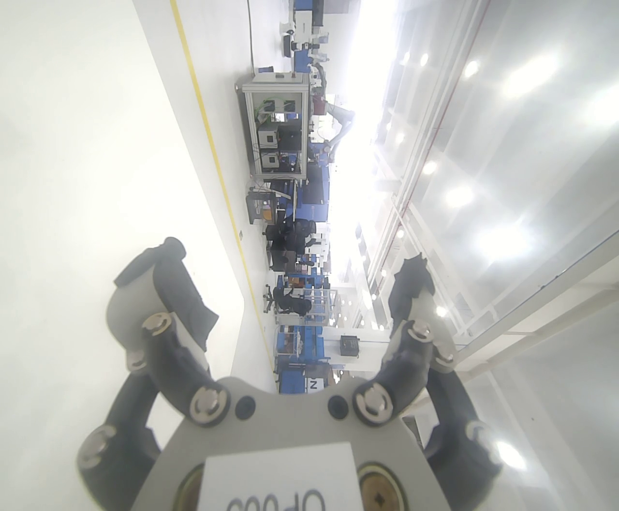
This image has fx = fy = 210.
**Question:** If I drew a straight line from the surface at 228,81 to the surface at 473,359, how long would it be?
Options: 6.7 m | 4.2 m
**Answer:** 6.7 m

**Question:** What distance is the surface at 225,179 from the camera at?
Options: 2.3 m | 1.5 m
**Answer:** 2.3 m

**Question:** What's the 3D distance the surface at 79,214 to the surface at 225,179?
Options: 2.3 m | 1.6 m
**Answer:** 2.3 m

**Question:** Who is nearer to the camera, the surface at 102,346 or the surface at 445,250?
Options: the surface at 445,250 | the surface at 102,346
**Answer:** the surface at 102,346

